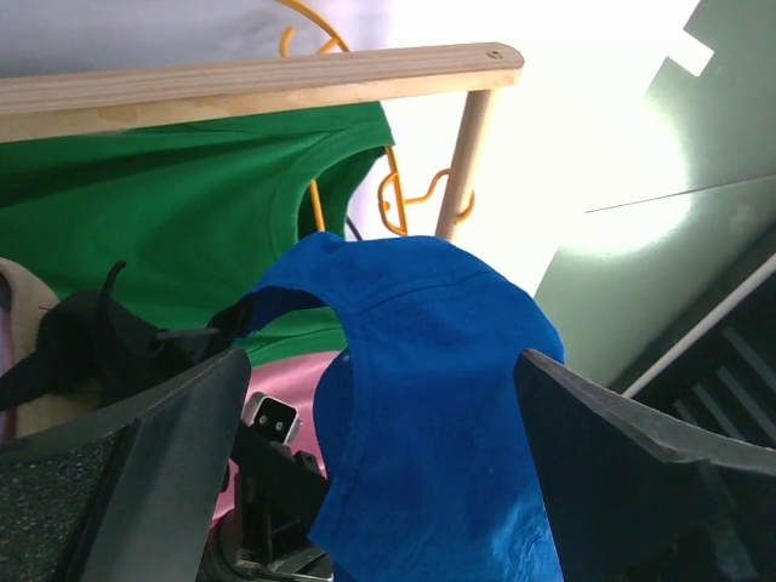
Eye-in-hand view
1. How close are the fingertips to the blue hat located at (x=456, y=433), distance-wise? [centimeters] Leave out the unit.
3.6
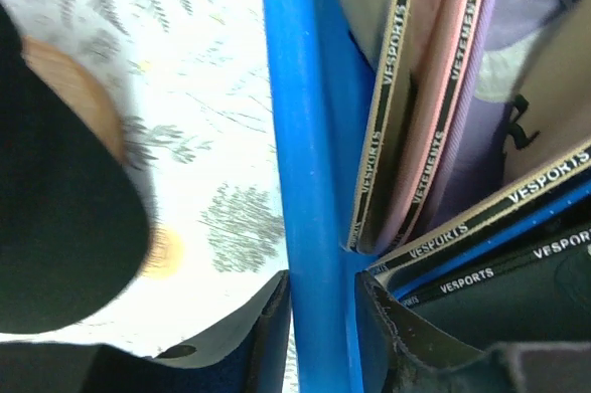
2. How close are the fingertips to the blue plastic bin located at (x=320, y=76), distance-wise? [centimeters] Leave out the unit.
7.4
